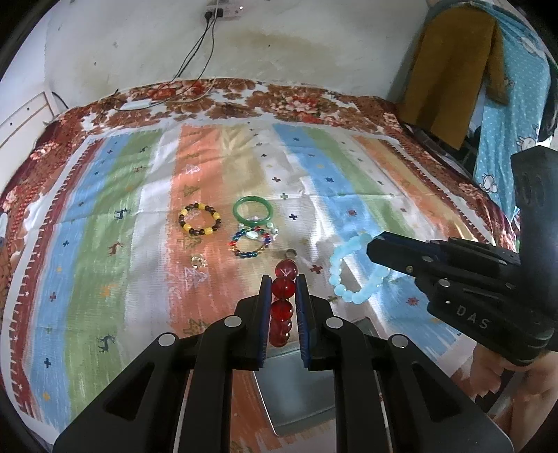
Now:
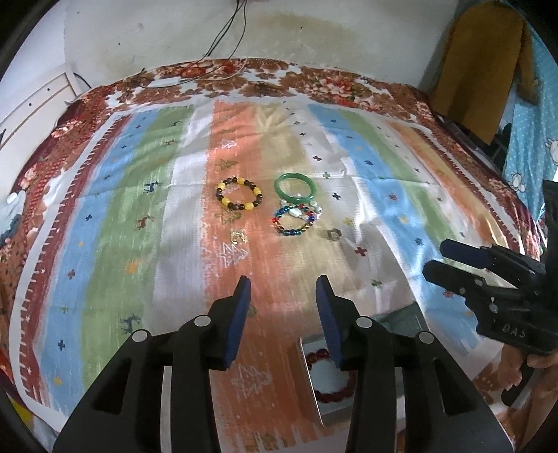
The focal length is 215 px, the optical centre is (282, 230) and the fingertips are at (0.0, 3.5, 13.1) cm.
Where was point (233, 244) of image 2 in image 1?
[194, 268]
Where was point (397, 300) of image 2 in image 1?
[354, 314]
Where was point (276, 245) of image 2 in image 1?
[233, 268]
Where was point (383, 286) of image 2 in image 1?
[338, 301]
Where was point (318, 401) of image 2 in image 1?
[271, 415]
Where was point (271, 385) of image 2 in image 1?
[233, 398]
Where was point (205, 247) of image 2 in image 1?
[168, 272]
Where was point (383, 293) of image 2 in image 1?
[339, 308]
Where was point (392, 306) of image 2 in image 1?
[349, 319]
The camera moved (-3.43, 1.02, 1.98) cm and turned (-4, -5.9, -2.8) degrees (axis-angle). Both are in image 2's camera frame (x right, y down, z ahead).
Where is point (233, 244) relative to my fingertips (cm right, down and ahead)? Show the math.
Match in image 1: (194, 268)
Lens distortion: too large to triangulate
Estimated depth: about 29.3 cm
Right of the camera: about -6.9 cm
Down from the camera: about 2.0 cm
Offset = (right, down, depth) - fingertips = (-6.9, 2.0, 29.3) - (0.0, 3.5, 13.1) = (-6.9, -1.5, 16.2) cm
If I closed now, would that point be between the fingertips? no
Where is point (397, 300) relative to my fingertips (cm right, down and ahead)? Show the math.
Match in image 1: (354, 314)
Lens distortion: too large to triangulate
Estimated depth: about 26.4 cm
Right of the camera: about 16.4 cm
Down from the camera: about 10.1 cm
Offset = (right, down, depth) - fingertips = (16.4, 10.1, 26.4) - (0.0, 3.5, 13.1) = (16.4, 6.6, 13.3) cm
If I closed now, would that point be between the fingertips? no
